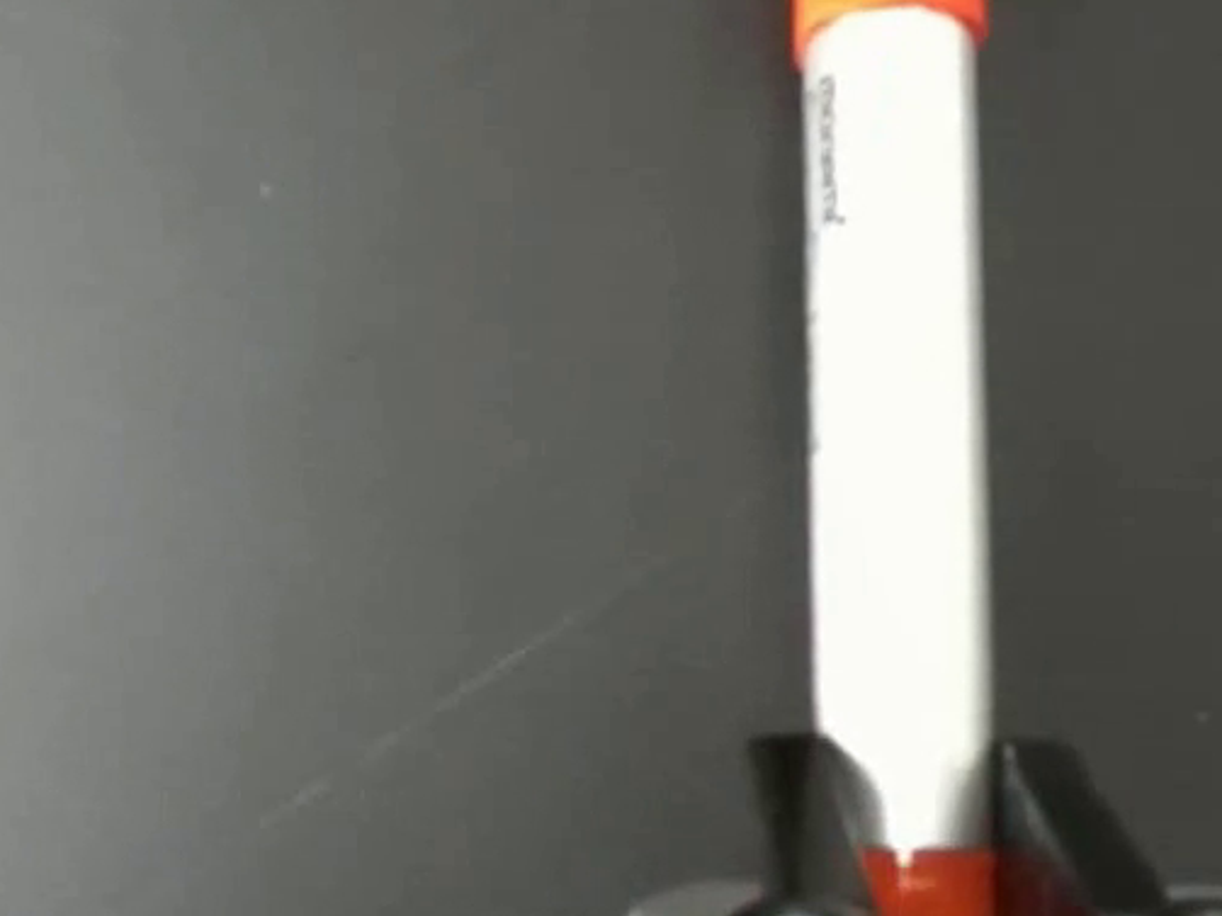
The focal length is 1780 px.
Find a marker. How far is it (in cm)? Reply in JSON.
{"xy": [931, 705], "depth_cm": 17.2}
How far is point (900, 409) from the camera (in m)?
0.175
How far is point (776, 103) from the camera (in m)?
0.202
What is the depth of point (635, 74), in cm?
20.0
